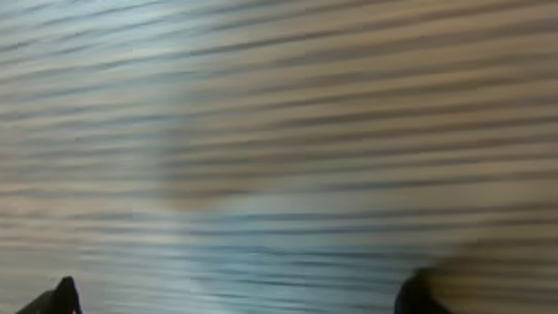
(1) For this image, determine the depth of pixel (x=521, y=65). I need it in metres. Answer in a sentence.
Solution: From the lens, pixel (x=521, y=65) is about 0.078 metres away.
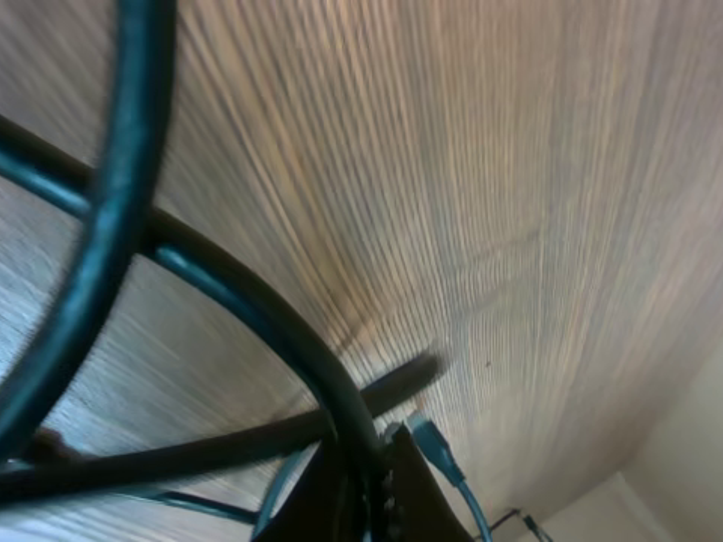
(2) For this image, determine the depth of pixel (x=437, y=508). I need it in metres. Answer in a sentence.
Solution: From the lens, pixel (x=437, y=508) is about 0.061 metres away.
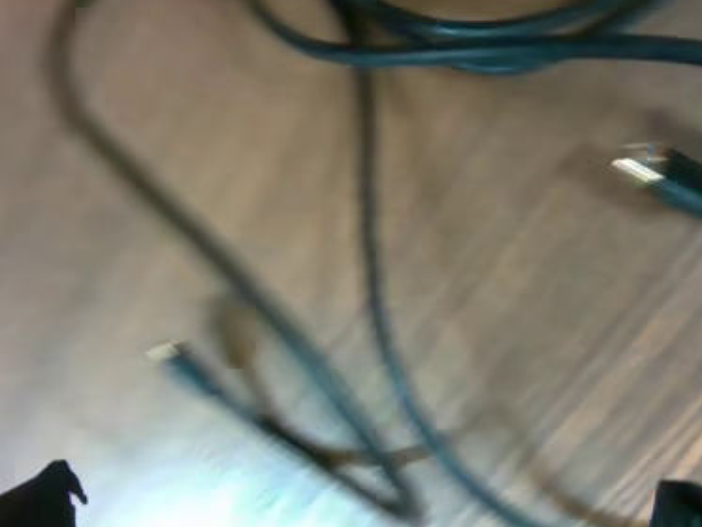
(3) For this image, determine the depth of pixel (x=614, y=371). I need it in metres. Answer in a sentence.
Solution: From the lens, pixel (x=614, y=371) is about 0.196 metres away.
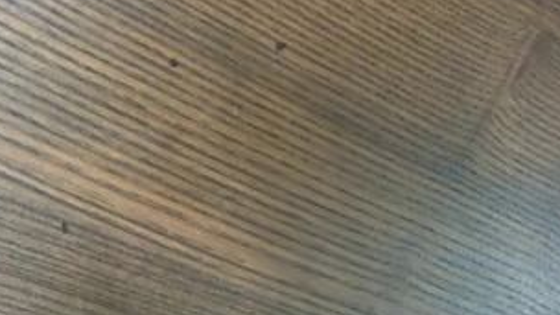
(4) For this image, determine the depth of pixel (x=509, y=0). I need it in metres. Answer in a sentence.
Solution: From the lens, pixel (x=509, y=0) is about 0.166 metres away.
